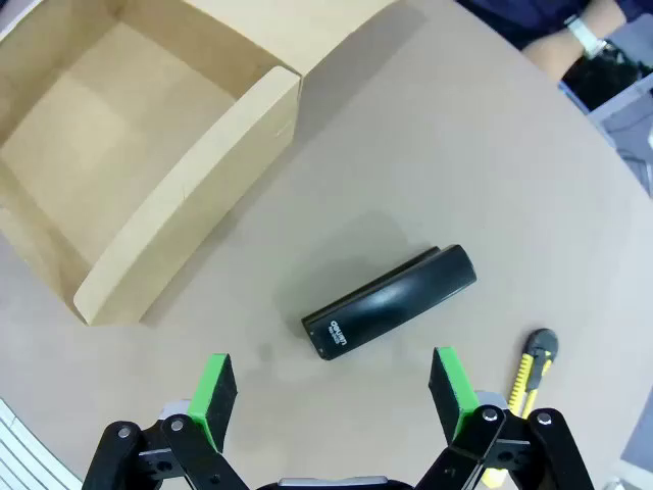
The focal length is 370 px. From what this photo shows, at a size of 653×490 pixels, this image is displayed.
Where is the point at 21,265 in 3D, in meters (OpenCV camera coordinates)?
(-0.250, 0.011, 0.229)

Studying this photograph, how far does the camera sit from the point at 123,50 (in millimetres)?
268

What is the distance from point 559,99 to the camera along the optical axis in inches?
13.13

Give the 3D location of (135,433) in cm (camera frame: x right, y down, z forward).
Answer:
(-5.4, 5.1, 8.5)

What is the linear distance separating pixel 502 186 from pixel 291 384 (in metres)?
0.242

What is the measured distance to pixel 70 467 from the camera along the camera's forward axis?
0.683 feet

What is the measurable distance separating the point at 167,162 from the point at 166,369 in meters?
0.153

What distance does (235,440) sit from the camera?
23.7 cm

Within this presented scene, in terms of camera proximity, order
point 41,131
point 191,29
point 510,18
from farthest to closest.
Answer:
point 510,18
point 41,131
point 191,29

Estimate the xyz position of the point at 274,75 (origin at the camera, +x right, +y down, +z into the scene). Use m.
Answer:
(-0.029, -0.100, 0.191)

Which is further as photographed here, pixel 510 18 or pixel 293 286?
pixel 510 18

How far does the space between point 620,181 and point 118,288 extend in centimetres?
49.2

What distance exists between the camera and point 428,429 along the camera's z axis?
259 mm

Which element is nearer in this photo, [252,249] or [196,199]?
[196,199]

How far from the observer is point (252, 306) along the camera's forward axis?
0.255 m

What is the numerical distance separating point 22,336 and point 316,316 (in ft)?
0.788

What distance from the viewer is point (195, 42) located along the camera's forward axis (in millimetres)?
236

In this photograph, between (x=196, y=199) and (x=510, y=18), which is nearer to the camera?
(x=196, y=199)

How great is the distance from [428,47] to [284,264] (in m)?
0.251

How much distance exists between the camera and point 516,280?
28.9 cm

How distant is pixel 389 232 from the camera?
27.8 centimetres

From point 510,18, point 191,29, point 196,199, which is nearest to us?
point 196,199

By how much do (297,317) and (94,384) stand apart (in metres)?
0.165
